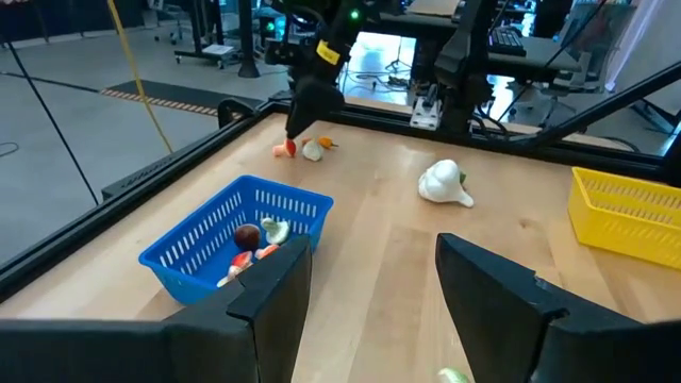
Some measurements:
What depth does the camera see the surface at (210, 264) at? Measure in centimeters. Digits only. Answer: 34.4
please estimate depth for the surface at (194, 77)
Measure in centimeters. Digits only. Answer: 363.4
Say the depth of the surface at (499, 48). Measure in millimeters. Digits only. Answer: 1100
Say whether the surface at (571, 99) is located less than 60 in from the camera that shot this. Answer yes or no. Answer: no
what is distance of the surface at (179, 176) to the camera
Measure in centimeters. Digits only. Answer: 47.9
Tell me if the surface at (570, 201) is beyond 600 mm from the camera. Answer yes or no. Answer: no
